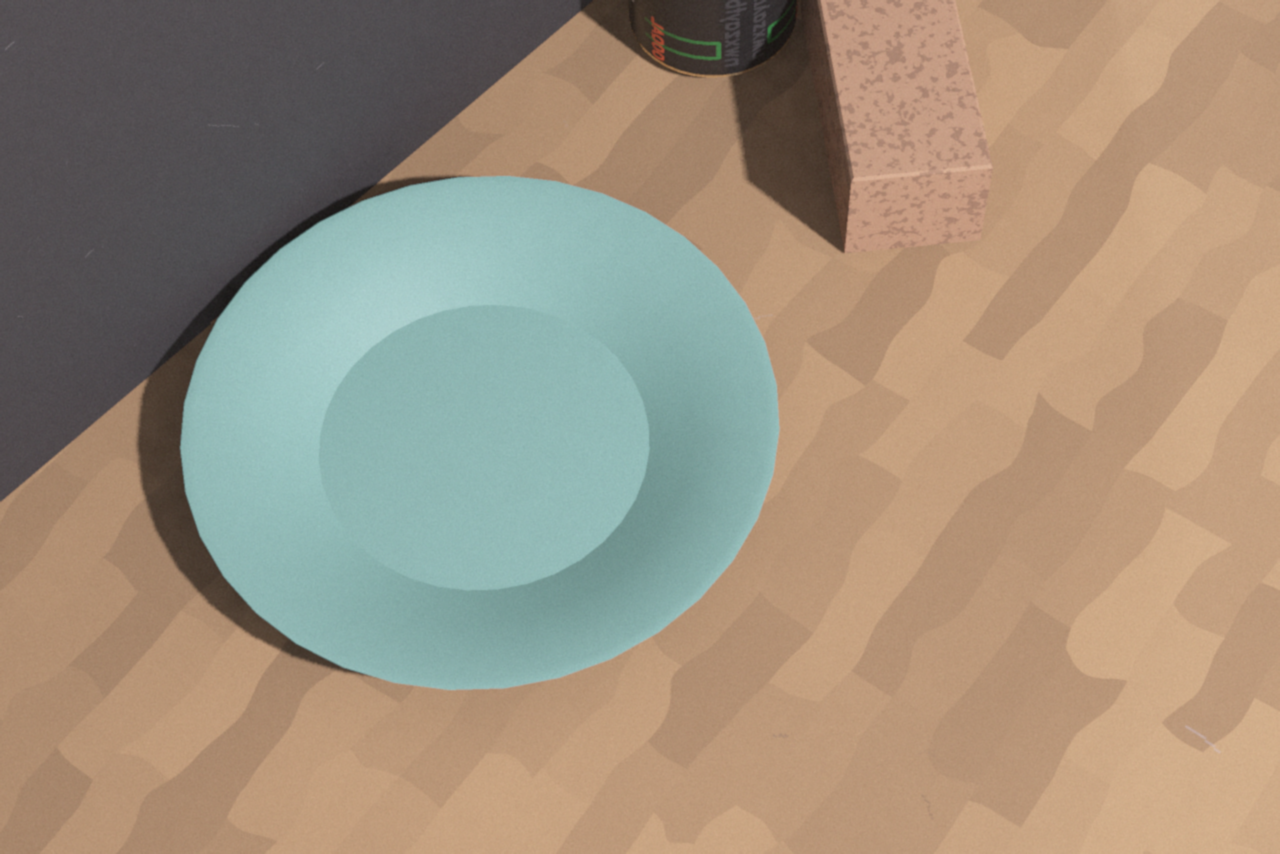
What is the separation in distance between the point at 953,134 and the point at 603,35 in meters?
0.129

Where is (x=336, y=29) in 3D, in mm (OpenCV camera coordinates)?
(-84, -110, 658)

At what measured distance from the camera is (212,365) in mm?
670

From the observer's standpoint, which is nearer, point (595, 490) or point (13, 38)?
point (13, 38)

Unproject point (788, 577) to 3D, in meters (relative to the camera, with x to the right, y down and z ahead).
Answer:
(0.041, 0.041, 0.652)

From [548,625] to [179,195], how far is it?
0.155m

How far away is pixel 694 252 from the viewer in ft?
2.249

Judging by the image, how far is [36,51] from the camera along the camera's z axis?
0.567 m

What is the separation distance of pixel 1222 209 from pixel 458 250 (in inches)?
9.01

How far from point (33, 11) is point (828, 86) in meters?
0.247

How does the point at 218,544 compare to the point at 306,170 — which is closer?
the point at 218,544

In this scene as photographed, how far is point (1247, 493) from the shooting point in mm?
662

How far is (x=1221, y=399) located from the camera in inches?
26.70

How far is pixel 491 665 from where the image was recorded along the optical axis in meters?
0.622

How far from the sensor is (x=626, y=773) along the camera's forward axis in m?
0.623

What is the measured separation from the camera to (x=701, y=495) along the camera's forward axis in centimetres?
65.1

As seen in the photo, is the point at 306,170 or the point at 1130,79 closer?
the point at 306,170
